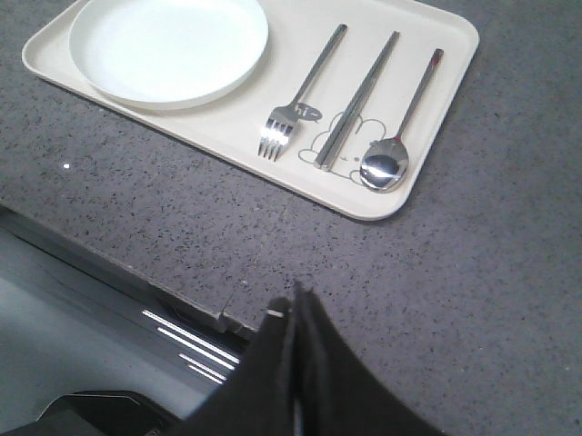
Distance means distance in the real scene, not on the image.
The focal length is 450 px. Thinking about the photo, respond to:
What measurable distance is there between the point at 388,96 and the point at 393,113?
0.021 metres

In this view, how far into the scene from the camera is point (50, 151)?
374 millimetres

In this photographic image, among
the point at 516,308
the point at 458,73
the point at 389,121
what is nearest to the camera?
the point at 516,308

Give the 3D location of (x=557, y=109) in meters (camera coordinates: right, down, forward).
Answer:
(0.245, -0.089, 0.410)

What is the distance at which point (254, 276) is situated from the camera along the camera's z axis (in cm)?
32.2

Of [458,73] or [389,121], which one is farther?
[458,73]

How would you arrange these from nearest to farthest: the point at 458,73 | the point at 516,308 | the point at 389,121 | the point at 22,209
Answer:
the point at 516,308, the point at 22,209, the point at 389,121, the point at 458,73

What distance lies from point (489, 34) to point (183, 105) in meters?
0.318

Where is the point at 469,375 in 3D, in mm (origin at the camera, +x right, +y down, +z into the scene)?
(117, 108, 291)

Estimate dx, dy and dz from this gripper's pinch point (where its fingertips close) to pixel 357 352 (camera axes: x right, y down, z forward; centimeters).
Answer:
(4.3, 6.4, 18.0)

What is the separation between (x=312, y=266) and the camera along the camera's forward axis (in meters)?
0.327

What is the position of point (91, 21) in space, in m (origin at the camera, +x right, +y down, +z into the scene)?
(-0.191, -0.181, 0.438)

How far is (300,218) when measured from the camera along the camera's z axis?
0.348 meters

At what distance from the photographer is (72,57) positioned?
15.99 inches

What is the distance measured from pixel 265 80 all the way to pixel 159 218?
0.545 ft

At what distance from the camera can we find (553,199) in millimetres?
360

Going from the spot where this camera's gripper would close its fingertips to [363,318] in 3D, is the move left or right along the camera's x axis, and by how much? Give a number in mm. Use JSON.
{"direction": "right", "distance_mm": 49}

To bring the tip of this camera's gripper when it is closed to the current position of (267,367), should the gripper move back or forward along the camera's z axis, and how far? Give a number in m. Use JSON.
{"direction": "back", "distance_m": 0.036}

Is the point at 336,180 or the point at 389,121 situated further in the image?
the point at 389,121

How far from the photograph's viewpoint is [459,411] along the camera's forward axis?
0.918 feet

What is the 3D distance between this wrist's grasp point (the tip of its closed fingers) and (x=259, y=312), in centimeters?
19.9

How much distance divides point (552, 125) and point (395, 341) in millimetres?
250

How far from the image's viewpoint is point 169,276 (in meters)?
0.321

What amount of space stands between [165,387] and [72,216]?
70.5 cm

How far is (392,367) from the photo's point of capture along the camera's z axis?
292mm

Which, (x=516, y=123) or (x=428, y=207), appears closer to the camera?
(x=428, y=207)

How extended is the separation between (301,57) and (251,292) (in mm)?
240
